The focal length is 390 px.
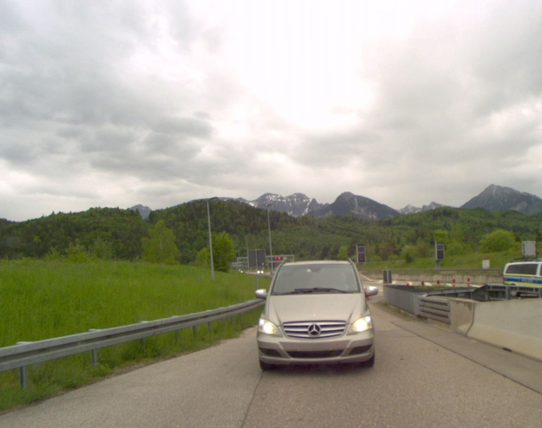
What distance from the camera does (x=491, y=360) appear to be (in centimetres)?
642

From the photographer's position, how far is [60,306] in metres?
10.7

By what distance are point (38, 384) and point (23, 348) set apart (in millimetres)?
2505

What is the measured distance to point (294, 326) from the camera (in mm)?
5633

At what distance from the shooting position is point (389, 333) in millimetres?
10204

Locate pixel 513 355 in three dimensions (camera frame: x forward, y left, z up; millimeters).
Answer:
(6225, -4402, -2520)

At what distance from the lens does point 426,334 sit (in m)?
9.75

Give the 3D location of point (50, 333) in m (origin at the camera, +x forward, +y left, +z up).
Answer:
(8.98, 4.70, -2.64)

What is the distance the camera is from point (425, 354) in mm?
7201

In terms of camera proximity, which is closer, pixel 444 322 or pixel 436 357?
pixel 436 357

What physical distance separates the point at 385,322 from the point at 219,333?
5.54 metres

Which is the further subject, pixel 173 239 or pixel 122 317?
pixel 173 239

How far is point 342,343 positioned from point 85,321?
24.9 feet

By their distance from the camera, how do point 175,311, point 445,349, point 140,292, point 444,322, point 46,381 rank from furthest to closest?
point 140,292
point 175,311
point 444,322
point 445,349
point 46,381

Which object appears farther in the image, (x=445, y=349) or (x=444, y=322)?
(x=444, y=322)

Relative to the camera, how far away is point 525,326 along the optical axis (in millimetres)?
6243

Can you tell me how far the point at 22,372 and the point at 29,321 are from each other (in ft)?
14.4

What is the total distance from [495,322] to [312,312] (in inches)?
166

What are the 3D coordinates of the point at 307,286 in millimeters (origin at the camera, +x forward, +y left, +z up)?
(8362, -848, -1584)

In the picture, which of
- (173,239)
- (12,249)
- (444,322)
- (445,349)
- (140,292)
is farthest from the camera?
(173,239)

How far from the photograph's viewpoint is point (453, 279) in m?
36.1

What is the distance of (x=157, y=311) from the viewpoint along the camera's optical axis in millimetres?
13651

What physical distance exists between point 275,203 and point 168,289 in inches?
1371
